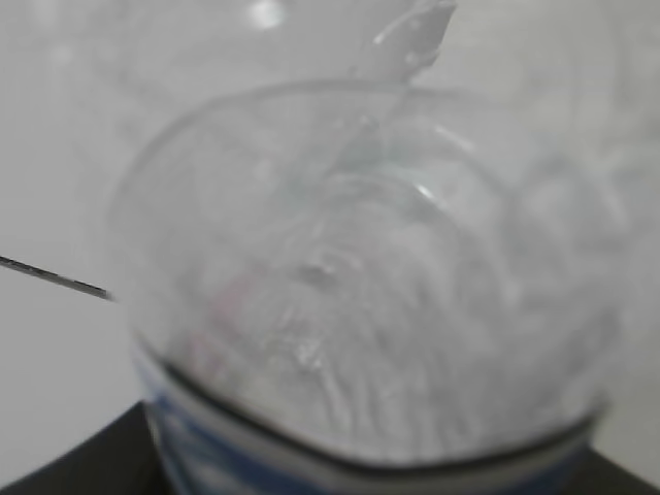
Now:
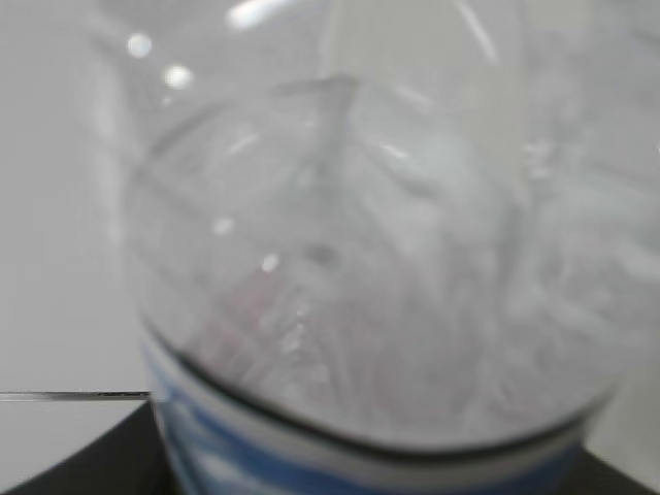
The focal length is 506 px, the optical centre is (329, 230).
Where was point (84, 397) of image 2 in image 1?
out of view
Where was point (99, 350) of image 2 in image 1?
[1, 209]
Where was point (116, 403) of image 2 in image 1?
[0, 269]
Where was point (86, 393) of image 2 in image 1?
out of view
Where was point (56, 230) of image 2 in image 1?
out of view
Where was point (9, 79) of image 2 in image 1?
out of view
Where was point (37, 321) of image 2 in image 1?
out of view
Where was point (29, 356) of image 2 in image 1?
out of view
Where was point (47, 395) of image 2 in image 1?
out of view
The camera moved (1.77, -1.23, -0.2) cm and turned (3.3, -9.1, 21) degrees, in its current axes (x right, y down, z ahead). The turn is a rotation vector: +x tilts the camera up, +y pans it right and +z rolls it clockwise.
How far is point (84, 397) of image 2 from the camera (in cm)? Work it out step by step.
In image 1: out of view, so can't triangulate
Depth by eye ≈ 38.7 cm
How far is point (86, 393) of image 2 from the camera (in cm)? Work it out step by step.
In image 1: out of view, so can't triangulate
Depth by eye ≈ 38.8 cm
